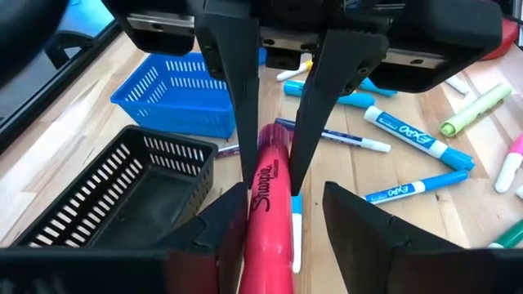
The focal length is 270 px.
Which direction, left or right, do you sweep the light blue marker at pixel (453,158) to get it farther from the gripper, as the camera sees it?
Right

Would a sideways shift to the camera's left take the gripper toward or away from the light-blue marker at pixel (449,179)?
Away from

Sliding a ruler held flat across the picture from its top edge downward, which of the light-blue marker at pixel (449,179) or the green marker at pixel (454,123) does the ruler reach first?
The green marker

